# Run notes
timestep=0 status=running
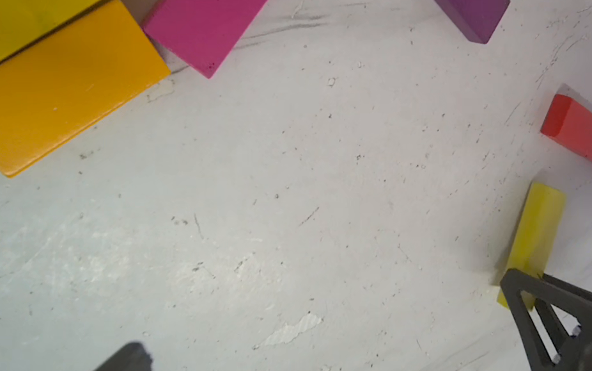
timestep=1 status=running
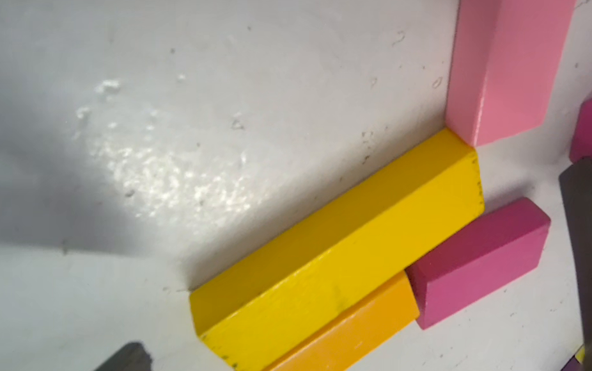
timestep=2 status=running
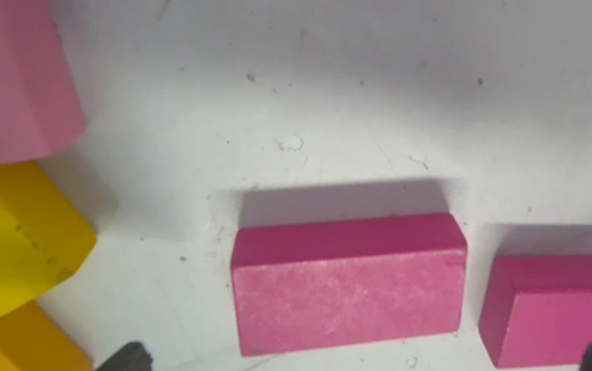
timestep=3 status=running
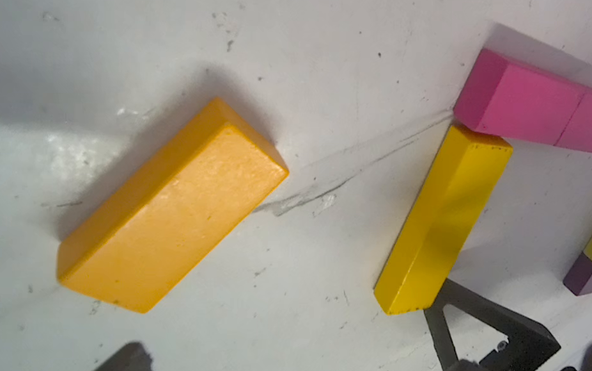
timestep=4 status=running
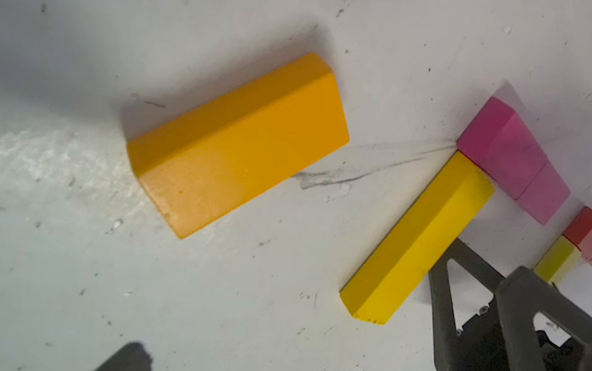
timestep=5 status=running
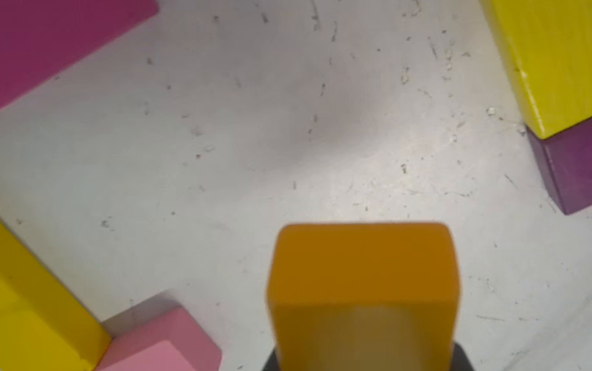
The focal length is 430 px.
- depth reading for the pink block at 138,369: 179 millimeters
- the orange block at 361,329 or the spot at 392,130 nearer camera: the orange block at 361,329
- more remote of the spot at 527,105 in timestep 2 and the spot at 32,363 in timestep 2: the spot at 32,363 in timestep 2
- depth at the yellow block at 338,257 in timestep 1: 124 millimeters
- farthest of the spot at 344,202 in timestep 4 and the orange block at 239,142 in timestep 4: the spot at 344,202 in timestep 4
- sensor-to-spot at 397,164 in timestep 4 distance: 184 millimeters
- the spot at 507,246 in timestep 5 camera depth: 154 millimeters
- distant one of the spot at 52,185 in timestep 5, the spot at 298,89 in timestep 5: the spot at 52,185 in timestep 5
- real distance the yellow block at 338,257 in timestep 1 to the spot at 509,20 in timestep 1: 74 millimeters
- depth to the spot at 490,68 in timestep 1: 102 millimeters
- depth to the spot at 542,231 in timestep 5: 150 millimeters
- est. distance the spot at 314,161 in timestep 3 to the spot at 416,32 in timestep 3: 55 millimeters
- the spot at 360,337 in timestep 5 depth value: 73 millimeters
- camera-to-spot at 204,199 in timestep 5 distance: 158 millimeters
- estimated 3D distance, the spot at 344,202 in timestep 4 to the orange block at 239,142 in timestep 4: 70 millimeters
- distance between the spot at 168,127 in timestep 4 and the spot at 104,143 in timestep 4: 16 millimeters
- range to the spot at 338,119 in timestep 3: 148 millimeters
